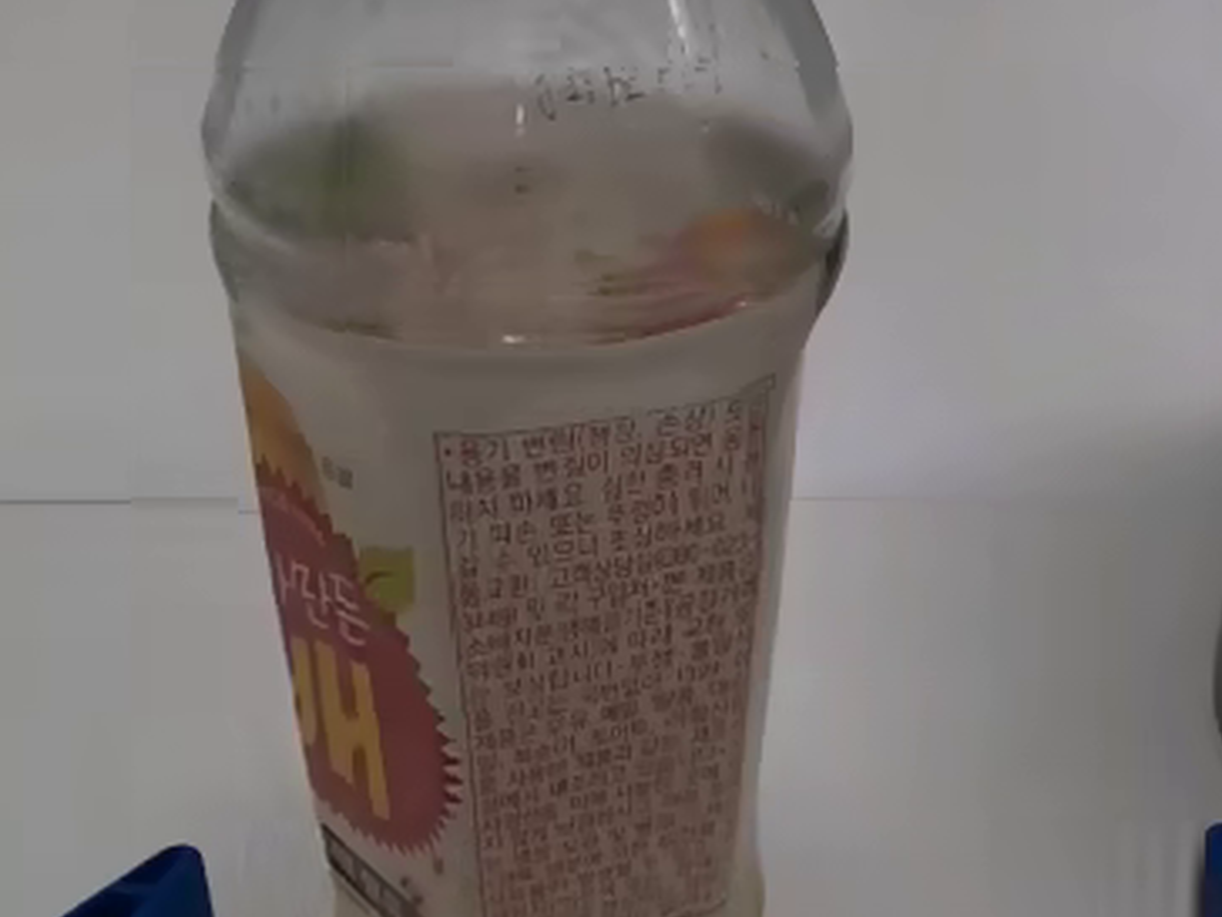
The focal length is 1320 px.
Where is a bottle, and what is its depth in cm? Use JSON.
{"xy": [528, 196], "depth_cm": 11.5}
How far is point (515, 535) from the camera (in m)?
0.133
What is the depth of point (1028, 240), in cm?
47.0
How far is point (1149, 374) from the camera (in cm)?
40.2
